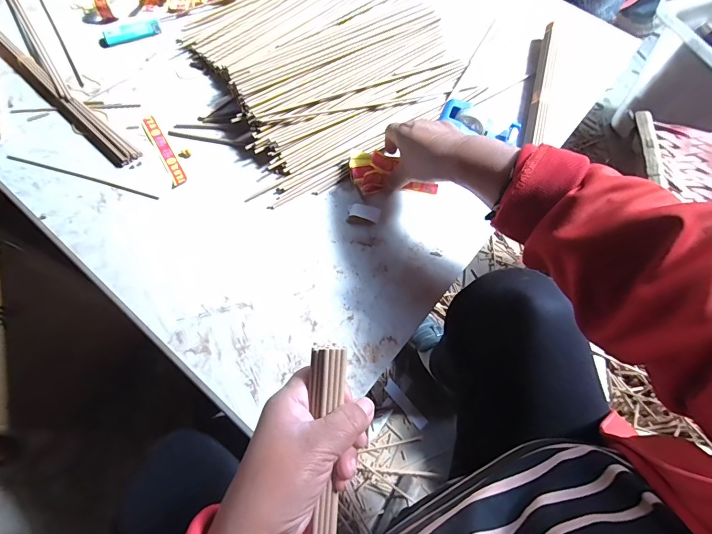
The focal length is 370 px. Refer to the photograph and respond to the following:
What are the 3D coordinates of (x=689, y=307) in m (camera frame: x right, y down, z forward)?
(0.199, 0.024, 0.221)

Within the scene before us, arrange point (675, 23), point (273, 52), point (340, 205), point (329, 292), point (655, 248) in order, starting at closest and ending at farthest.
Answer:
1. point (655, 248)
2. point (329, 292)
3. point (340, 205)
4. point (273, 52)
5. point (675, 23)

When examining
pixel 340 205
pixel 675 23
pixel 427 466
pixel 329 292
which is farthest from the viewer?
pixel 675 23

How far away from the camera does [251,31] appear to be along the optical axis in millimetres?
536

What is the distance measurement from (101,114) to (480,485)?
1.901ft

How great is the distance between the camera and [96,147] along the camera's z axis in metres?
0.46

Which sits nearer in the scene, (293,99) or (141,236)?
(141,236)

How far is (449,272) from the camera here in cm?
42.2

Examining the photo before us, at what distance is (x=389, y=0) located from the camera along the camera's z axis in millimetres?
563

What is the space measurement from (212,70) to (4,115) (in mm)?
265

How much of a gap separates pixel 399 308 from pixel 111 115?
0.44 metres

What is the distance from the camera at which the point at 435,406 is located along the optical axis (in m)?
0.77

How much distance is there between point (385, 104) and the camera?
1.646ft

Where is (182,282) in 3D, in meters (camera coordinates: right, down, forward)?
(-0.188, 0.017, 0.404)

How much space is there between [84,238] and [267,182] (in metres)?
0.21

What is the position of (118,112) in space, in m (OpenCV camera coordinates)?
(-0.310, -0.202, 0.486)

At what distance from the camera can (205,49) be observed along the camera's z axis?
523mm

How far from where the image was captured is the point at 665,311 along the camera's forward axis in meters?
0.23

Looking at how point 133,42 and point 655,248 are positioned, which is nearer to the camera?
point 655,248

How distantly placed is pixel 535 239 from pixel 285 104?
334mm

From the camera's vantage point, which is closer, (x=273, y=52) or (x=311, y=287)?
(x=311, y=287)

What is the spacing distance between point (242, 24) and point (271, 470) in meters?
0.59

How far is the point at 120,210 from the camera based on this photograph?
0.43 meters
